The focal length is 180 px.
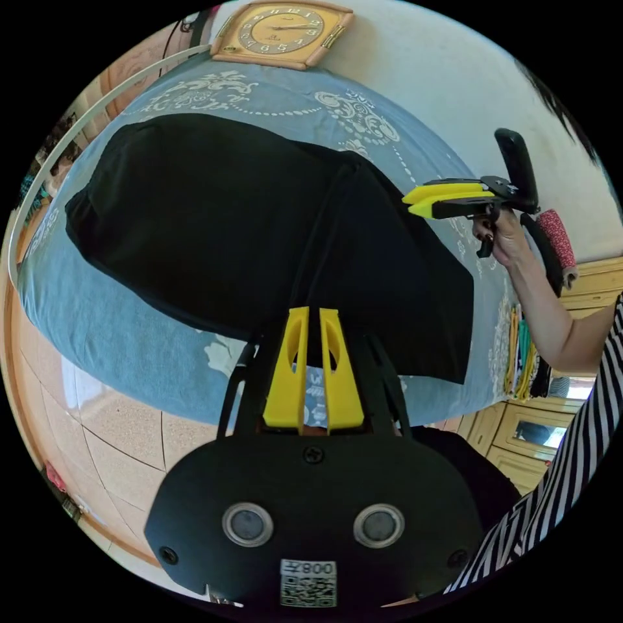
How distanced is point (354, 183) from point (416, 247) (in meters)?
0.150

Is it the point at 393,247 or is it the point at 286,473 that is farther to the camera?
the point at 393,247

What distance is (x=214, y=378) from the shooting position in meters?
0.187

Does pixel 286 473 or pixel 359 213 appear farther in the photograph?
pixel 359 213

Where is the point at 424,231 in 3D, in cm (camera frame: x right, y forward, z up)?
(21.2, 29.3, 16.5)

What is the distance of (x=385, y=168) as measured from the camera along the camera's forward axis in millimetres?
297

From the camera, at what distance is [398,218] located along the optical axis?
262 millimetres

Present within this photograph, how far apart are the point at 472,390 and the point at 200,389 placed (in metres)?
0.616

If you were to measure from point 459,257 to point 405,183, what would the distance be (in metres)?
0.233

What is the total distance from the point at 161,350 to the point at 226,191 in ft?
0.664

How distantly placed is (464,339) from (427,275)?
7.61 inches

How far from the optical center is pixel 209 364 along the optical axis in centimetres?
18.6

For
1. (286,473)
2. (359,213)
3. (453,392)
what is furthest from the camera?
(453,392)

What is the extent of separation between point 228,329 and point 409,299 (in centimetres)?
25.8

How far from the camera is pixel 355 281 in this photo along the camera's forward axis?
24.0cm

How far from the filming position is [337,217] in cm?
22.2

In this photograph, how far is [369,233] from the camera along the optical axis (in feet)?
0.787

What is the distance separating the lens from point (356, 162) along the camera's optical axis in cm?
23.5

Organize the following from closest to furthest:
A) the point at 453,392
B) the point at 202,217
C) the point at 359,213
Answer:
the point at 202,217, the point at 359,213, the point at 453,392

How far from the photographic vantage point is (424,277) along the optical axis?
0.926ft

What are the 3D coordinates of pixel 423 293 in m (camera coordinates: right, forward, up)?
(0.186, 0.280, 0.040)

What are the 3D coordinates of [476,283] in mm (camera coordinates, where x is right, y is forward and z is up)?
(465, 400, 98)

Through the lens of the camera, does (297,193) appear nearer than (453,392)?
Yes
